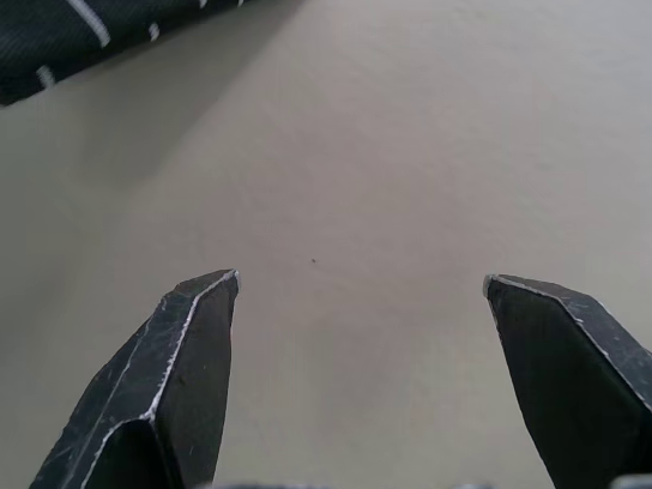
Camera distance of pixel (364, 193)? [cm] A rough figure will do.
I'd estimate 15 cm.

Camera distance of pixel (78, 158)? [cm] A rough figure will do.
I'd estimate 15 cm.

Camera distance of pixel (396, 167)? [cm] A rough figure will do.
I'd estimate 15 cm.

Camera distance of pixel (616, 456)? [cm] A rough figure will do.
I'd estimate 6 cm.

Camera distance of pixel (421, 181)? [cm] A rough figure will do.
I'd estimate 15 cm.

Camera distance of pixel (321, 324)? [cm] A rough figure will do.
I'd estimate 13 cm.

